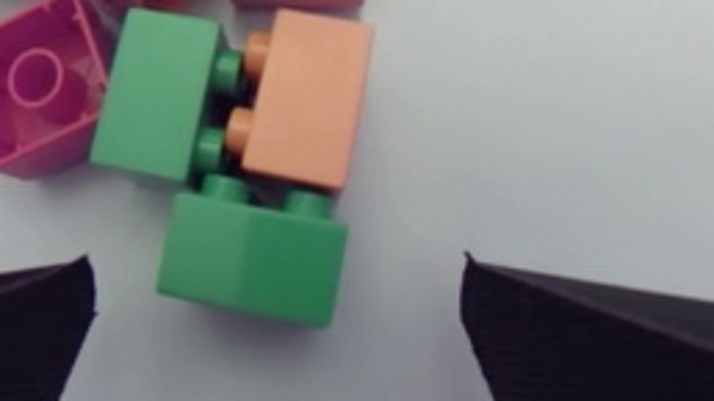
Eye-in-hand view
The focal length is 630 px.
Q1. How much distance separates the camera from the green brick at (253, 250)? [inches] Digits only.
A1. 4.3

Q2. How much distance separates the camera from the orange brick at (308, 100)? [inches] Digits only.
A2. 4.4

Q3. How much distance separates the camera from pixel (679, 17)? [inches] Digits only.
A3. 6.1

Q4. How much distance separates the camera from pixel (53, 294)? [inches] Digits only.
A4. 3.5

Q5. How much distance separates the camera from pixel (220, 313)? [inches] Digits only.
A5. 5.4

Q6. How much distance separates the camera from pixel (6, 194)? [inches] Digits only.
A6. 5.4

